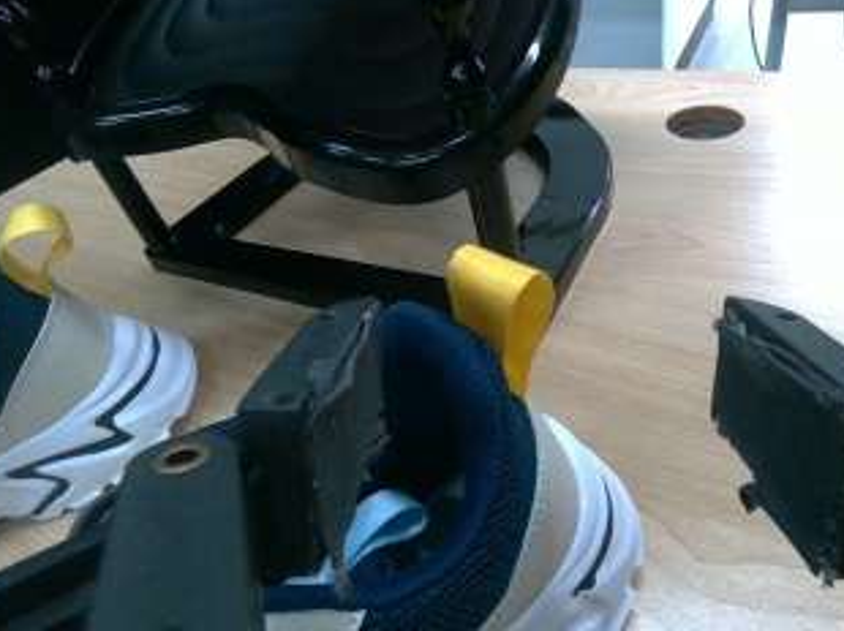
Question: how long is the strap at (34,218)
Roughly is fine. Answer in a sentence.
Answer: I'd put the strap at (34,218) at 0.03 meters.

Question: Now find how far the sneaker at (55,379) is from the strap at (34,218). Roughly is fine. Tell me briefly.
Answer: Around 0.06 meters.

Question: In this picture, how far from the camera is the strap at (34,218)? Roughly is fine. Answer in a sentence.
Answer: It's about 0.21 meters away.

